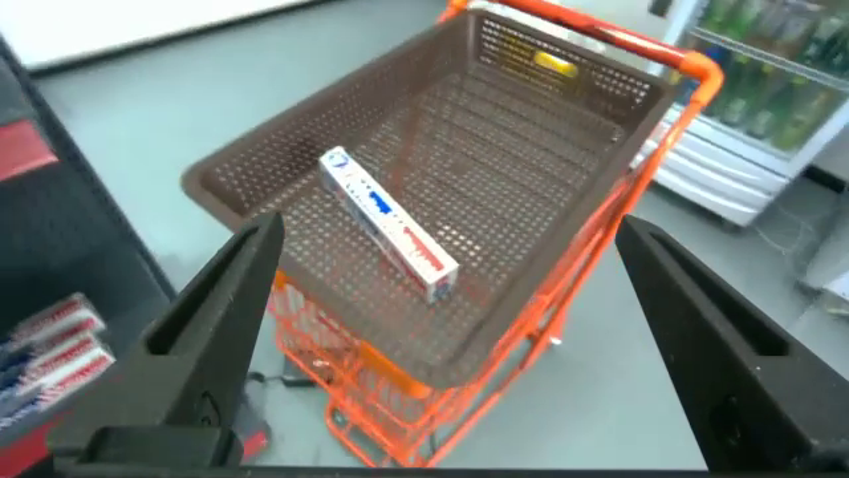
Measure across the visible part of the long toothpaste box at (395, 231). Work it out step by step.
Physical size ≈ 21.1 cm
Edge pixels: (325, 153), (449, 290)
Apparent size = √((449 - 325)² + (290 - 153)²) = 185 px
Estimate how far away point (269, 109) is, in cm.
165.7
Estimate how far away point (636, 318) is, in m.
1.236
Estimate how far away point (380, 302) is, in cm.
44.6
